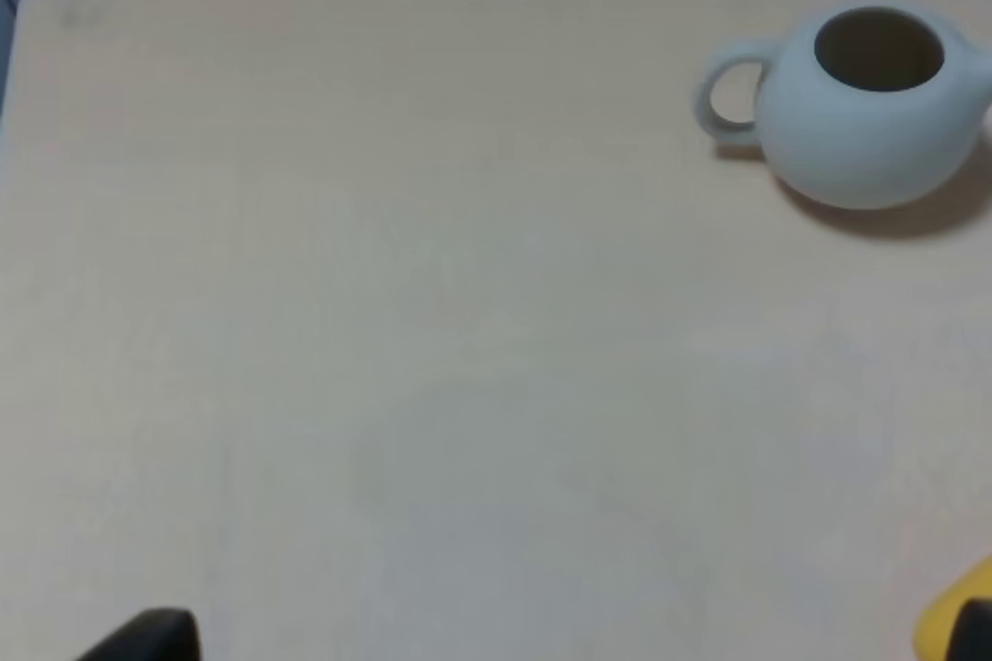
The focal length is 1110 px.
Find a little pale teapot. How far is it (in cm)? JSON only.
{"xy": [875, 94], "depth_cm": 41.4}
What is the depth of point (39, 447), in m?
0.43
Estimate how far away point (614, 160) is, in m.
0.48
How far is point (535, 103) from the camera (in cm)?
50.7
